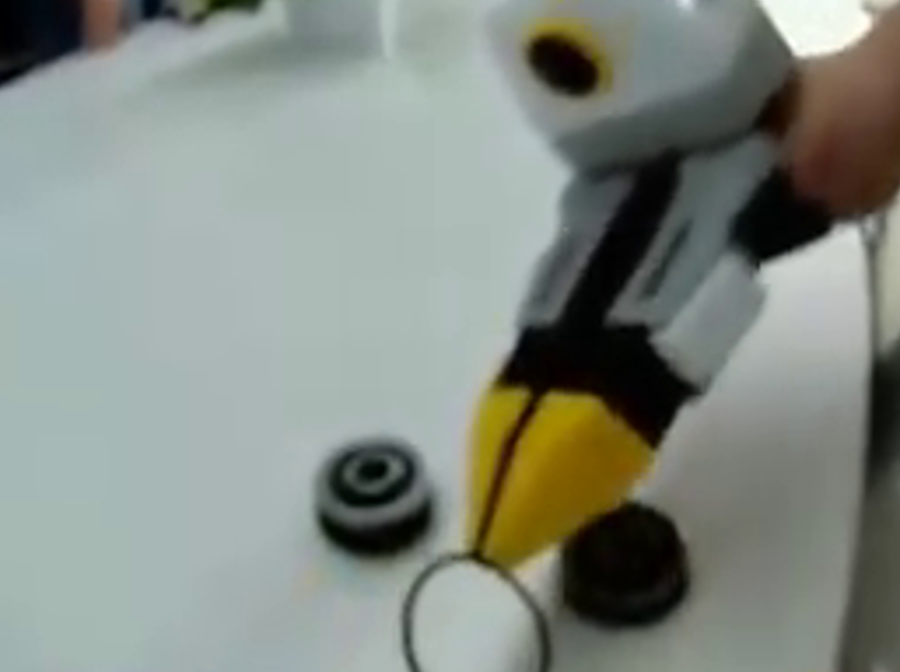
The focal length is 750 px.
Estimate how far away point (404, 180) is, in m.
0.50
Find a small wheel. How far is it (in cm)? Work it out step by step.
Location: (369, 498)
Edges: (316, 497), (432, 497)
Span in the image = 432 - 316 = 116 px
True span ≈ 4.0 cm
Distance from the camera = focal length × true span / span in the image = 750 × 4.0 / 116 = 25.9 cm
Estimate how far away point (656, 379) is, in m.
0.18
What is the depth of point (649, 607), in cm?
21.3
